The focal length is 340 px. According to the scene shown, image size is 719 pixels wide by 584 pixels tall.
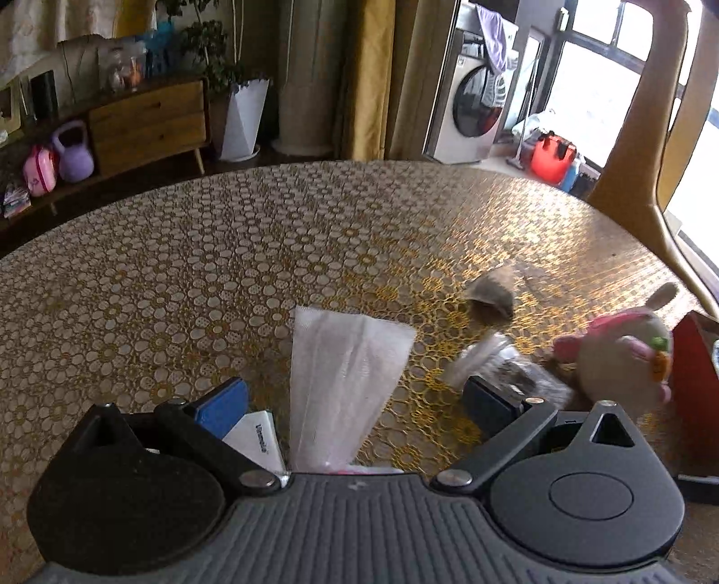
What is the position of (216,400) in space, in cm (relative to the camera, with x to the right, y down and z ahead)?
(-5.0, 3.6, 10.9)

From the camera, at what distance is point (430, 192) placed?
17.40 inches

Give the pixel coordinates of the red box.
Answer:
(694, 359)

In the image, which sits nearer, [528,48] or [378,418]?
[378,418]

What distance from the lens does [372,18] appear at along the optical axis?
1.022 meters

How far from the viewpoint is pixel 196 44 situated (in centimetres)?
102.7

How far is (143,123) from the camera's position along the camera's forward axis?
100.7 centimetres

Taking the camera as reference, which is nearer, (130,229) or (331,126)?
(130,229)

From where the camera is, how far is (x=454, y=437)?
207 millimetres

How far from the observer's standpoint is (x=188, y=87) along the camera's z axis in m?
1.033

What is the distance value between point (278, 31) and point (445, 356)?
1.645m

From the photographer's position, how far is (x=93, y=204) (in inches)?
43.60

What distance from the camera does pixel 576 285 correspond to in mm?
345

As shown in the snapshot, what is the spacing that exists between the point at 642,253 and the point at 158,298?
74.5cm

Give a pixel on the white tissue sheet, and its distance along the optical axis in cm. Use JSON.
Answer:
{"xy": [347, 382], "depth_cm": 20.3}

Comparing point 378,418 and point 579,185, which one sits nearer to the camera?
point 378,418

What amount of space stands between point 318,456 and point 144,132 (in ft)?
4.664

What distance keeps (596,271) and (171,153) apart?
4.898 feet

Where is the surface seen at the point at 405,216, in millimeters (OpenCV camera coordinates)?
(58, -97, 387)
